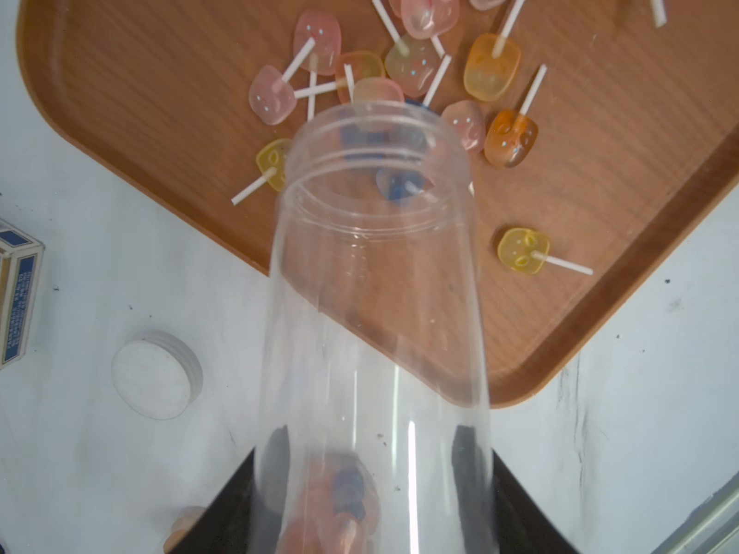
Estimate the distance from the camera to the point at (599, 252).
0.15 meters
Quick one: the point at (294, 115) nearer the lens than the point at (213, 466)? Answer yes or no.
yes
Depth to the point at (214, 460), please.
0.23 meters
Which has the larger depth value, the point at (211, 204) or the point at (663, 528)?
the point at (663, 528)
